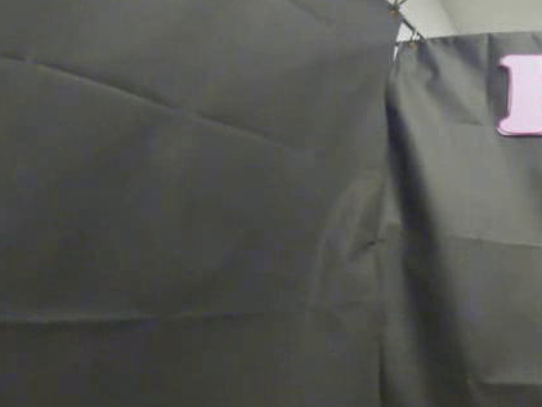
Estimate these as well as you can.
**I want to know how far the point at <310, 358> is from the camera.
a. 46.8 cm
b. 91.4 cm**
b

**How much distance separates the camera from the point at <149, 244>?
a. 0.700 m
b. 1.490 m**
a

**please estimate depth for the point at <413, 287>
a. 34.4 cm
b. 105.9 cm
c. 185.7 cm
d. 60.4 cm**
b

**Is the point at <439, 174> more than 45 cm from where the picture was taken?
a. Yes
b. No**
a

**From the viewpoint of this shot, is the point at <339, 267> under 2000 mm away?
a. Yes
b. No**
a

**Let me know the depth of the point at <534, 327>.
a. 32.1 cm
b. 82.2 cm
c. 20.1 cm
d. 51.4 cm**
b

